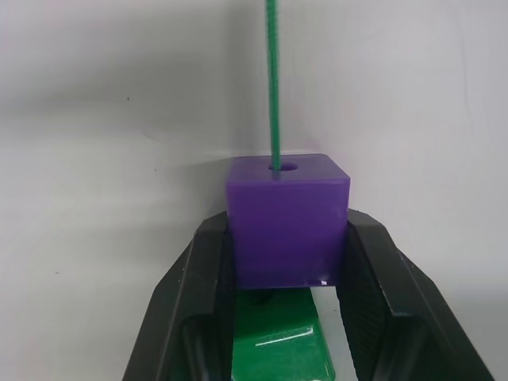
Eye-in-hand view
Measured across, the purple block @ (288,214) comes to 1 in.
